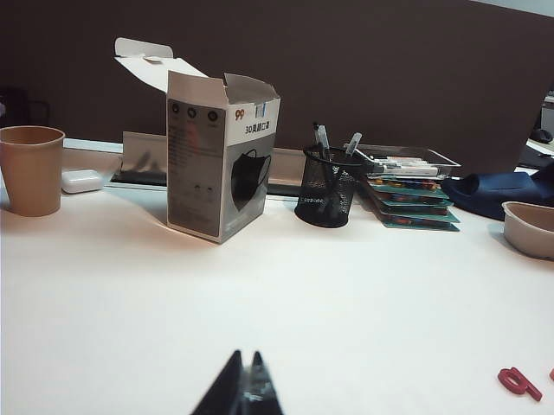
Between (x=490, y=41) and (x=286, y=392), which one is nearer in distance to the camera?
(x=286, y=392)

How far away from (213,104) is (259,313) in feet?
0.724

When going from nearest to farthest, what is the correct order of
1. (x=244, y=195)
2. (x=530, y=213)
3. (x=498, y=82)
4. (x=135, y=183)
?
(x=244, y=195) < (x=135, y=183) < (x=530, y=213) < (x=498, y=82)

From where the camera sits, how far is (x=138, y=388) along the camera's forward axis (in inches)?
11.14

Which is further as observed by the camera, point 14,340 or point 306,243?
point 306,243

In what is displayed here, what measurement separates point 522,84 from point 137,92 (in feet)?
2.329

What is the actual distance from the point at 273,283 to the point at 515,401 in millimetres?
239

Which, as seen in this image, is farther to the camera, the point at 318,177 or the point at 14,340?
the point at 318,177

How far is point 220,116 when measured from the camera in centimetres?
41.8

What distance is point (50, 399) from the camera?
10.44 inches

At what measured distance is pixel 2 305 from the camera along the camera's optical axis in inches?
13.21

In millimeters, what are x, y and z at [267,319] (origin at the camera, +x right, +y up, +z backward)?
(-16, -105, -370)

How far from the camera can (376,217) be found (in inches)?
24.81

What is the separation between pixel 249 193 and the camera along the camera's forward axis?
0.511 m

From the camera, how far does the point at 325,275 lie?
45.3 cm

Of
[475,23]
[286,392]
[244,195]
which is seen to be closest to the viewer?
[286,392]

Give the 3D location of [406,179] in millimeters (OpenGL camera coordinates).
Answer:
(204, 49, -657)

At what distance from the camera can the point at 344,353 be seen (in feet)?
1.135

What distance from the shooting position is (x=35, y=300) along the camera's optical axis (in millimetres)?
348

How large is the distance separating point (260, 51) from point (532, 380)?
58.9 centimetres

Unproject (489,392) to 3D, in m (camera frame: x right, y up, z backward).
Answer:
(0.171, -0.153, -0.329)

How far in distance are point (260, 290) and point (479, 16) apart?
0.620m
